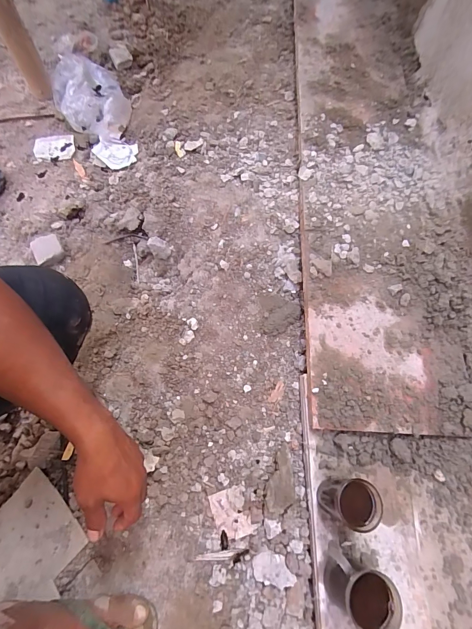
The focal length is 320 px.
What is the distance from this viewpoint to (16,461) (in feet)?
1.956

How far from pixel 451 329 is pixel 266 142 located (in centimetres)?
61.8

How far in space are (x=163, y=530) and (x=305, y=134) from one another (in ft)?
2.890

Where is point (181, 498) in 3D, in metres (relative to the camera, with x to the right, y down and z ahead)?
(-0.094, 0.318, 0.556)

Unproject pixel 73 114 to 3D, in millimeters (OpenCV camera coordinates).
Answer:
(-424, -520, 840)

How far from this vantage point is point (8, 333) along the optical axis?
327 millimetres

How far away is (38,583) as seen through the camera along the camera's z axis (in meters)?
0.514

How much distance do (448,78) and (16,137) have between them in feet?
3.696

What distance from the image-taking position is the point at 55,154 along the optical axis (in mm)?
870

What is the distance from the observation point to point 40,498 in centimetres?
56.3

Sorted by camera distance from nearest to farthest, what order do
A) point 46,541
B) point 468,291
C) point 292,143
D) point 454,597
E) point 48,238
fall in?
1. point 454,597
2. point 46,541
3. point 468,291
4. point 48,238
5. point 292,143

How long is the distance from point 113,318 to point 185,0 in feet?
3.994

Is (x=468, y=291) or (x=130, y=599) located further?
(x=468, y=291)

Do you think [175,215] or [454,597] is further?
[175,215]

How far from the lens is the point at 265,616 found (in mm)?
485

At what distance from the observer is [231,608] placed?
49.3 cm

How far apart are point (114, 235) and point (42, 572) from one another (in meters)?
0.650

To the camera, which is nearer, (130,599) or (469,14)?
(130,599)

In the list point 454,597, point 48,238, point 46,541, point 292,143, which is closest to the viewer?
point 454,597

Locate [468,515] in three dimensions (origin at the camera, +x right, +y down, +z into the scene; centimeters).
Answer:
(37.9, 32.8, 52.5)

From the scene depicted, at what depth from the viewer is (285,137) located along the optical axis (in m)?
0.841

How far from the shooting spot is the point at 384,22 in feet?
3.434

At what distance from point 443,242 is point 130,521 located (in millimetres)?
764
